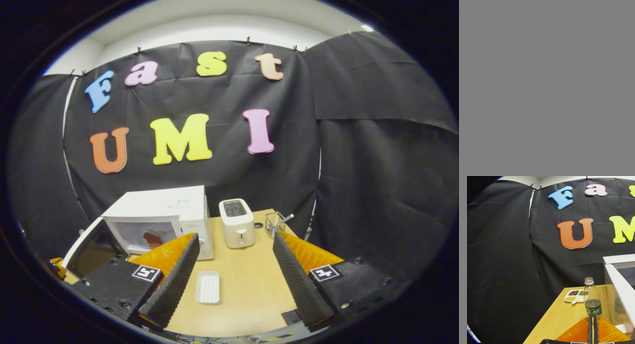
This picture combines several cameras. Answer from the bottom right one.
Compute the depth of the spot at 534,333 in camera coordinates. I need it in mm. I'd say 304 millimeters.
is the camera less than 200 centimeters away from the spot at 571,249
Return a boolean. true
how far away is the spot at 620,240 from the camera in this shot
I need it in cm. Close to 68.0 centimeters.
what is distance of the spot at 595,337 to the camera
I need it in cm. I'd say 6.4 centimeters.
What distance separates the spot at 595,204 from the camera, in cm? It's about 74.7 centimeters away.
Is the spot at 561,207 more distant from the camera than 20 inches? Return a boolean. true
